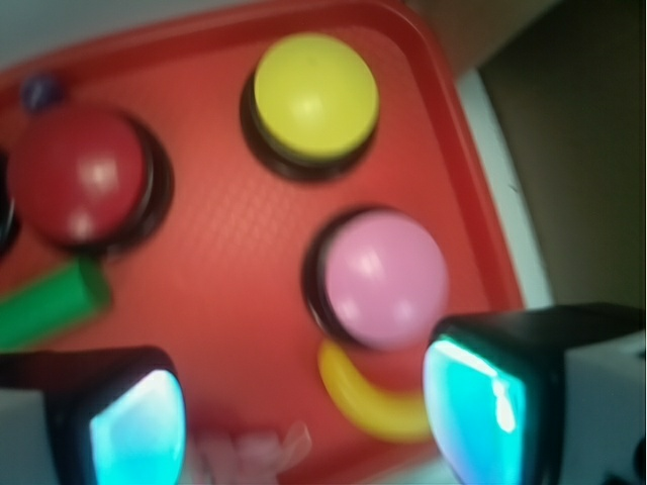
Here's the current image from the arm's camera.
Find the real distance, not the image one, between point <493, 106> and point <560, 247>. In millimetres, please. Answer in JSON.
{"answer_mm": 116}
Out of point <300, 381> and point <493, 106>, which one is the farther away? Answer in JSON.
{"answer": "point <493, 106>"}
Point <566, 101> further away than point <116, 176>? Answer in JSON.
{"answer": true}
Distance to point <560, 247> exceeds distance to point <189, 302> by how much? In millimetres, please. Answer in JSON.
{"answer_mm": 32}
Camera distance of point <268, 373>? In millimetres, please. Answer in JSON.
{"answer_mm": 201}
Kindly provide the distance between point <300, 381> and point <116, 176>. In millimetres, please. Answer in JSON.
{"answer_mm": 155}
